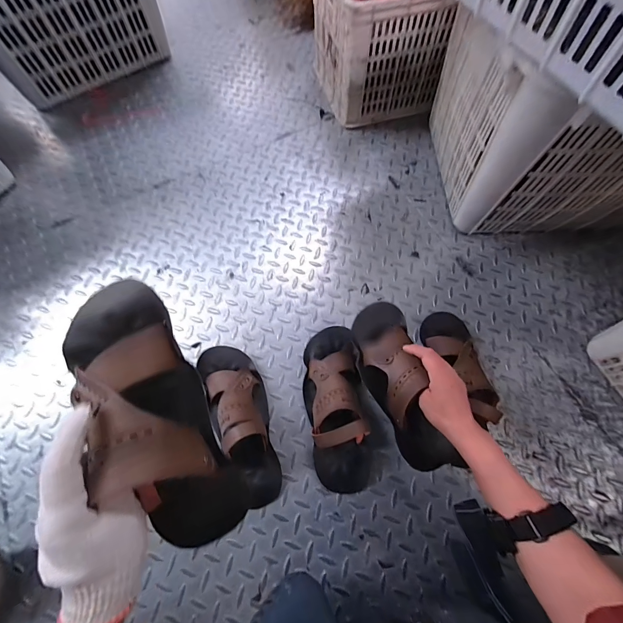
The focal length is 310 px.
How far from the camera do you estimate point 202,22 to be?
1.13m

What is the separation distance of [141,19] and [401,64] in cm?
77.9

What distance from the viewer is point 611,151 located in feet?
1.66

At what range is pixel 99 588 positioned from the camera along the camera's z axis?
0.22 meters

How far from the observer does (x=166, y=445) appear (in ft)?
0.85

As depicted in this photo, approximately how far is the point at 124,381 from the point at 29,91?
45.23 inches

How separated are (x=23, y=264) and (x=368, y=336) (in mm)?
813

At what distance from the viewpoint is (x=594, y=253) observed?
2.391 feet

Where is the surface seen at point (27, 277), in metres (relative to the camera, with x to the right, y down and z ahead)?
(-0.654, -0.078, 0.707)

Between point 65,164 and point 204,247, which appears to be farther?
point 65,164

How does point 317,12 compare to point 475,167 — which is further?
point 317,12

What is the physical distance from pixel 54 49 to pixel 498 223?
1260mm

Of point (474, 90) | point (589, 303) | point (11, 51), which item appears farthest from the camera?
point (11, 51)

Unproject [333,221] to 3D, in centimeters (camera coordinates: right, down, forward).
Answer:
(5.3, -22.1, 77.3)

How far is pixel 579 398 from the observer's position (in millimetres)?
613

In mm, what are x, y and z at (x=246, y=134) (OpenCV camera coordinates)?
(-187, -503, 896)

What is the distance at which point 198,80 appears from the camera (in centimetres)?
99.5

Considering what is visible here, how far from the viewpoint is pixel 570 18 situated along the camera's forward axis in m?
0.34

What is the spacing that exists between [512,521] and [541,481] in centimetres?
28.2

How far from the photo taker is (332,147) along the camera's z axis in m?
0.86

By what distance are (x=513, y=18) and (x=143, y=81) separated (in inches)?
42.98

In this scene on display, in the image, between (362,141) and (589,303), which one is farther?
(362,141)

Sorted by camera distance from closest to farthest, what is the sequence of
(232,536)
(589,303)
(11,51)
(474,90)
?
(232,536) < (474,90) < (589,303) < (11,51)
